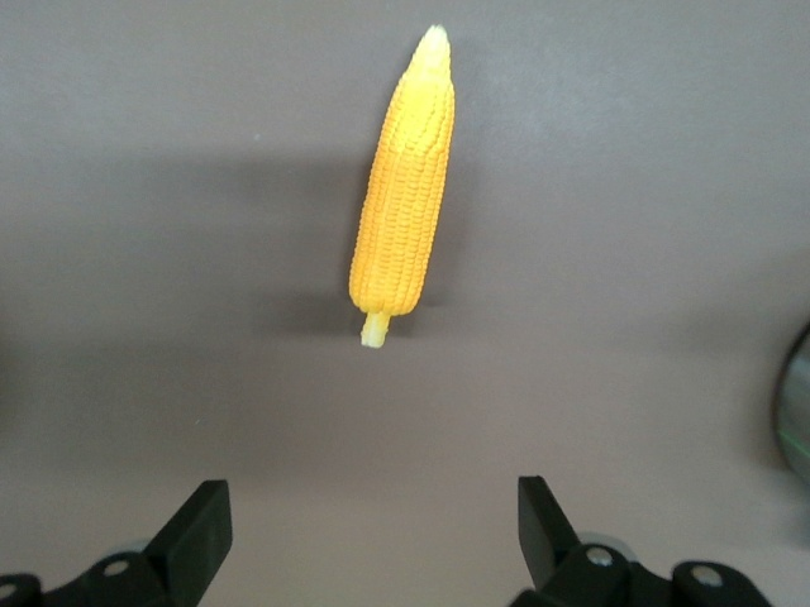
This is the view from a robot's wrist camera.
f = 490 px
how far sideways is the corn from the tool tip 1.3 cm right
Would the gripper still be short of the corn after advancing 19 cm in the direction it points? no
